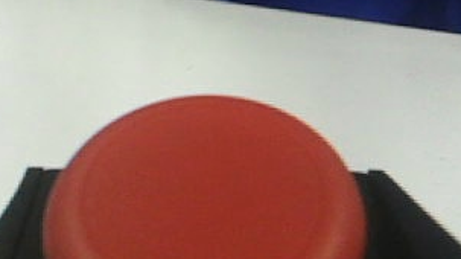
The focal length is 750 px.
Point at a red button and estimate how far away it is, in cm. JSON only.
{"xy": [206, 230], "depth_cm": 8.8}
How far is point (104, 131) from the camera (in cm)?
10.3
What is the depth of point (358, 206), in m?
0.10
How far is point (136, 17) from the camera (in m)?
0.52
